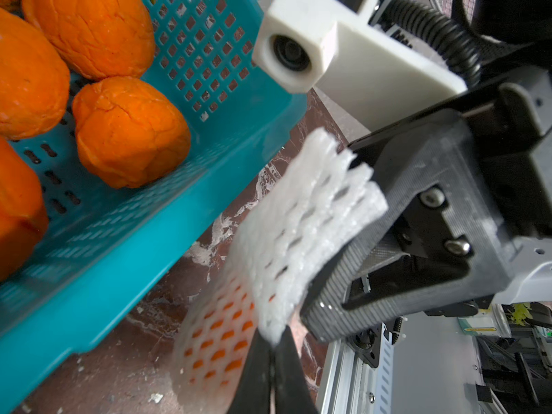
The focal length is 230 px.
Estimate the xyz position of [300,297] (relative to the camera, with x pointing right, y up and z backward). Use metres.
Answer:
(0.009, -0.030, -0.082)

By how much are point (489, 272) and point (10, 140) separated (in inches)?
9.76

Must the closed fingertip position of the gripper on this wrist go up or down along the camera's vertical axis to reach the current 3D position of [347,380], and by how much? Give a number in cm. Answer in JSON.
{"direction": "down", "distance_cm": 13.7}

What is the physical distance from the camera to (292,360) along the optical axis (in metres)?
0.074

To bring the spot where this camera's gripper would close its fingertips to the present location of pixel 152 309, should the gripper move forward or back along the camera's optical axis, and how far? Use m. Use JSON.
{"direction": "forward", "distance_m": 0.066}

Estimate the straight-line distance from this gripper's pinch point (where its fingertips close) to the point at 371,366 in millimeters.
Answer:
275

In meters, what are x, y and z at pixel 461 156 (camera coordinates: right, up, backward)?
(0.062, 0.016, -0.078)

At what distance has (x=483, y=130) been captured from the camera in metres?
0.082

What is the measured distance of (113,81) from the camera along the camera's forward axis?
0.133 metres

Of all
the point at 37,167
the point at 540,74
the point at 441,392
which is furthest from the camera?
the point at 441,392

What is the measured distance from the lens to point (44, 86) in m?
0.113

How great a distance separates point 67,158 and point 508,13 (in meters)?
0.253

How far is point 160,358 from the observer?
0.156 meters

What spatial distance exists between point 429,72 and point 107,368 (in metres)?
0.215

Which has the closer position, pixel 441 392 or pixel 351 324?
pixel 351 324

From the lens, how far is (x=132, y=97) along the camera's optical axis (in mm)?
130

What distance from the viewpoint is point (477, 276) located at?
87mm

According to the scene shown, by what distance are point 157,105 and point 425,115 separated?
14.1 centimetres

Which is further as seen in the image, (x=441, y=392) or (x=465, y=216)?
(x=441, y=392)

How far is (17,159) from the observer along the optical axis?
9.5 centimetres

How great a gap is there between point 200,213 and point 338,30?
84 mm

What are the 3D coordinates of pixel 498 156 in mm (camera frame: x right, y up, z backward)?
(75, 16, -79)

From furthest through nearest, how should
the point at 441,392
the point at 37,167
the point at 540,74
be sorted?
the point at 441,392, the point at 37,167, the point at 540,74

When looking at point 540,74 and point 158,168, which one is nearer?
point 540,74

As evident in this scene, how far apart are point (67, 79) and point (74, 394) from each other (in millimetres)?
163

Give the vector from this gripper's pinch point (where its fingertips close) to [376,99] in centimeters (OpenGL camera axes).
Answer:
(4.7, 9.6, -1.2)

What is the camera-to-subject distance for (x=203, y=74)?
0.656ft
